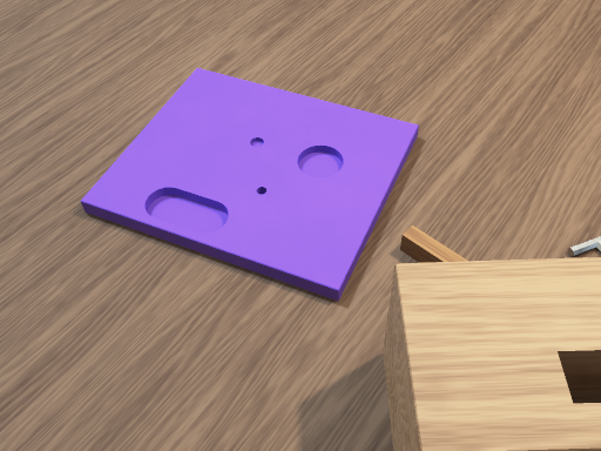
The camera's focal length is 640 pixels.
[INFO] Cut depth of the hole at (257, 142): 0.3 cm
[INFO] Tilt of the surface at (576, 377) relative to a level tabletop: 90 degrees
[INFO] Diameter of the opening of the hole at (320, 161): 2.8 cm
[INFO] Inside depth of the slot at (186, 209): 0.7 cm
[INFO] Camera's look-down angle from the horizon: 50 degrees
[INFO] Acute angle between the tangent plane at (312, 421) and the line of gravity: 90 degrees
